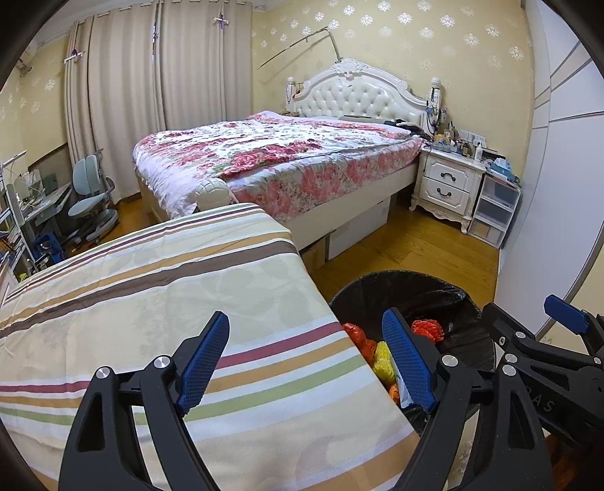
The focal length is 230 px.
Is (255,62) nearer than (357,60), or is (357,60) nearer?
(357,60)

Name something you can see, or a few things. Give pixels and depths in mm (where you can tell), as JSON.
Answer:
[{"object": "striped cloth", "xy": [151, 302], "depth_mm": 224}, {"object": "white nightstand", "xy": [445, 185], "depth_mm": 1437}, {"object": "desk chair", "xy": [90, 204]}, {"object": "floral bed", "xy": [283, 162], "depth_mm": 729}, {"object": "bin", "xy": [415, 291], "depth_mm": 371}]

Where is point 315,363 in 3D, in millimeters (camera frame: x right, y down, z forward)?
(9, 92, 179)

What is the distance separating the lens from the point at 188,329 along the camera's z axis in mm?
200

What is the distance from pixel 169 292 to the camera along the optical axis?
239 millimetres

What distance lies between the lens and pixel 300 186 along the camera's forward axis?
0.780 meters

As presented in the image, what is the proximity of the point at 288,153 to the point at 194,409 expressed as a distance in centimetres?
79.7

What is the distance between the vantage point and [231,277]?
263 millimetres

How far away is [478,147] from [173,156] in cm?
203.9

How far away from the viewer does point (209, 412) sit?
137mm

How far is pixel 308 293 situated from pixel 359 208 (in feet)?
3.288

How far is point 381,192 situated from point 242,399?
1334 mm

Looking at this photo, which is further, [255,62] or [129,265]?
[255,62]

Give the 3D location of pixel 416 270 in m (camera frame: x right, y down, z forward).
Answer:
(0.626, 0.090, 1.192)

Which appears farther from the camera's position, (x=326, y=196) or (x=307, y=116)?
(x=307, y=116)

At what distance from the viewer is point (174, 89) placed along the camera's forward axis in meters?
1.839

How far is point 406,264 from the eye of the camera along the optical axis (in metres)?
1.239

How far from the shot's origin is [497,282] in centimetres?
103.2
